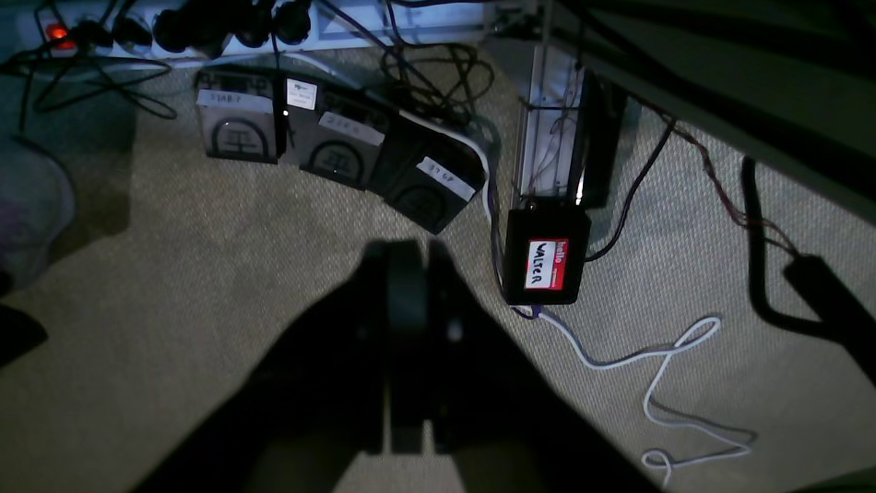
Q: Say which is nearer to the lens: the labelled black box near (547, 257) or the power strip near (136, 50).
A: the power strip
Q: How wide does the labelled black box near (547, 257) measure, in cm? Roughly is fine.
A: 11 cm
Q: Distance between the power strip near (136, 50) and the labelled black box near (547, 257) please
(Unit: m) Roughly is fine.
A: 0.58 m
